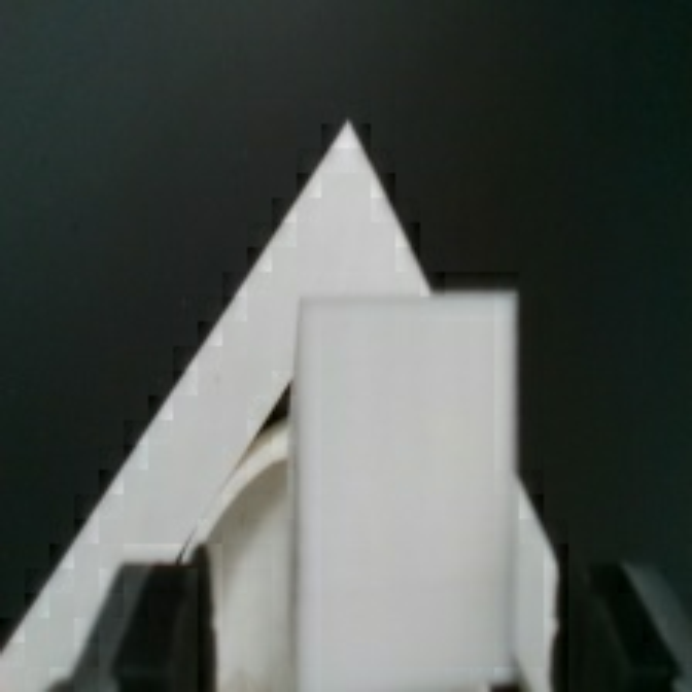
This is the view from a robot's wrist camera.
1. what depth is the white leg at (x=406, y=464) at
around 7.5 cm
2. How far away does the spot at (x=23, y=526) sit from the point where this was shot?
around 15.6 cm
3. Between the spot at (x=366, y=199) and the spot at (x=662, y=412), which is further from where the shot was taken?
the spot at (x=662, y=412)
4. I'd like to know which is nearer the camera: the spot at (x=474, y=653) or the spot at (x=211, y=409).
the spot at (x=474, y=653)
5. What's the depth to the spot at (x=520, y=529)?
around 15.1 cm
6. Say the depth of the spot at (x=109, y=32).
around 15.7 cm
